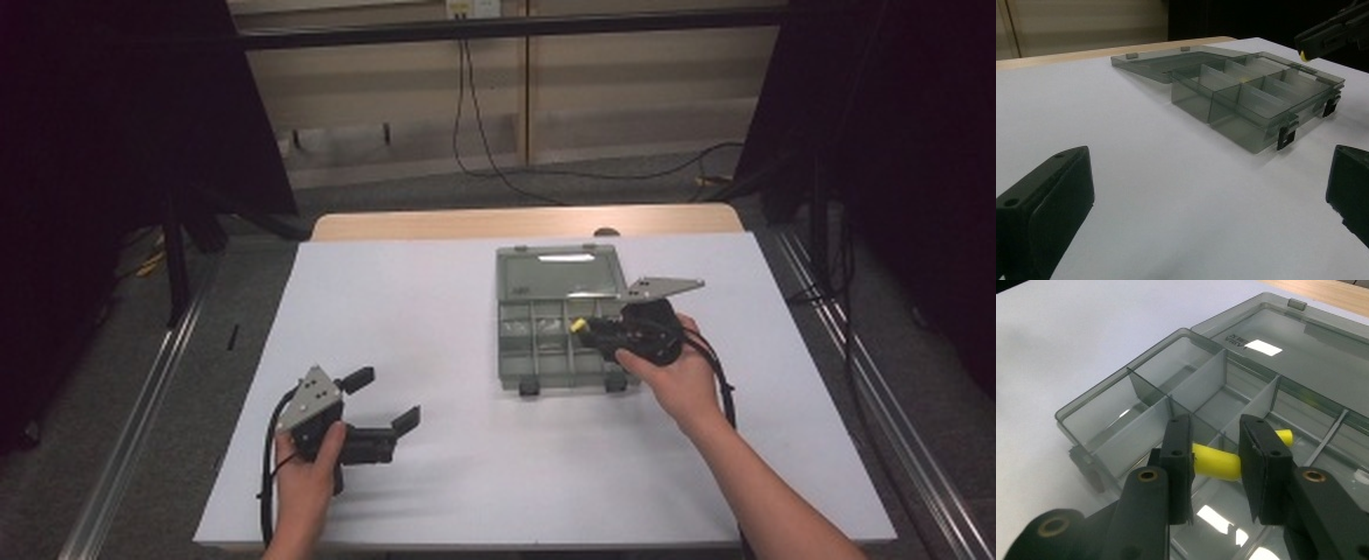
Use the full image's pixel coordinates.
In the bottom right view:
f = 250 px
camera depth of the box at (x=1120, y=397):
21.3 cm
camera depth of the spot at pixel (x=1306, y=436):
19.0 cm
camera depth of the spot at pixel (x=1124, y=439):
16.9 cm
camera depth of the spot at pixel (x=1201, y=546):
15.6 cm
